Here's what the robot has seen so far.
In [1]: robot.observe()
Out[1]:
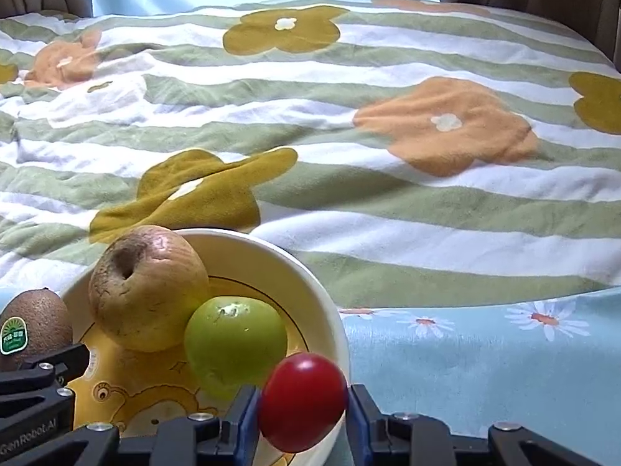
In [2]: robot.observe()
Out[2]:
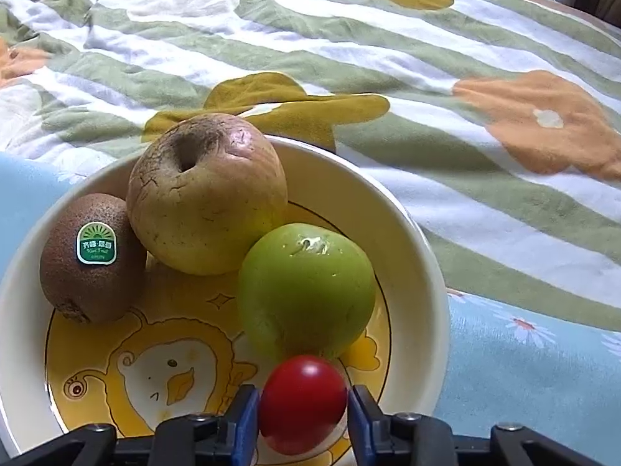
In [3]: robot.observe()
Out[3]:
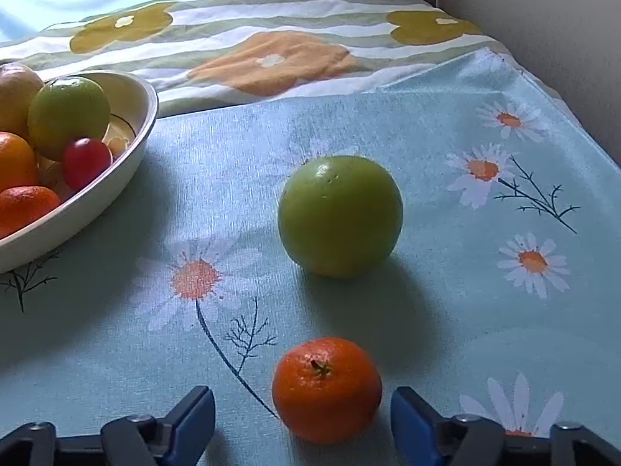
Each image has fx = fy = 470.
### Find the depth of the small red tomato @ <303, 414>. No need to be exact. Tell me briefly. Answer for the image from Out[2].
Its depth is about 13 centimeters.

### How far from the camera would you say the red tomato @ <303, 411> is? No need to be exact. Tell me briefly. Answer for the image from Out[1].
13 centimeters or so.

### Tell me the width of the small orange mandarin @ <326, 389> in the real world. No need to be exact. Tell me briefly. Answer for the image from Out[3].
Approximately 4 centimeters.

